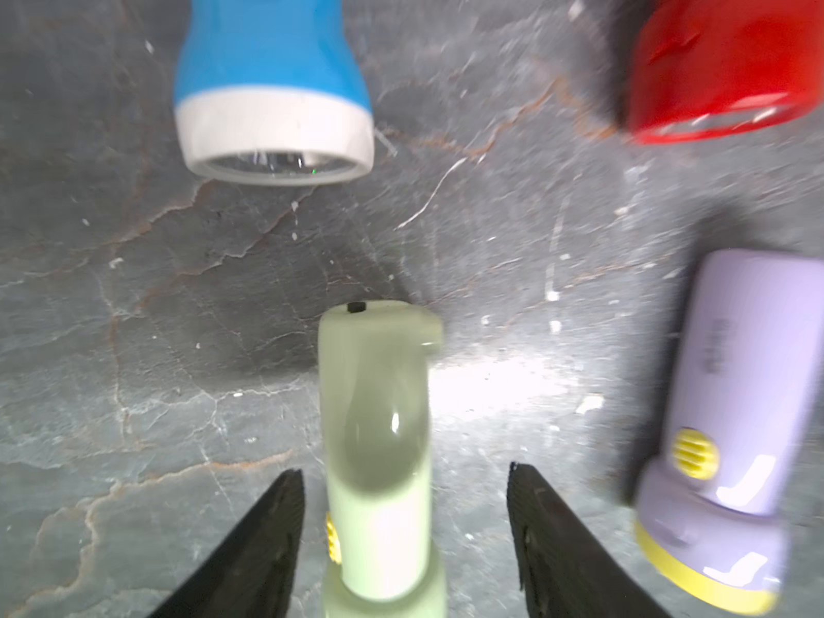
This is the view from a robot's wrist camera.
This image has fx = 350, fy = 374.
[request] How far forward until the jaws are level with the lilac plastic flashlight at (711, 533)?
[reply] That'd be 1.1 centimeters.
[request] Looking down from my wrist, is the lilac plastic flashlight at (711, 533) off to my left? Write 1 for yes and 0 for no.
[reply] 0
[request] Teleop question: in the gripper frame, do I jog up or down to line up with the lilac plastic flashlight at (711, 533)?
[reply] You'd move down.
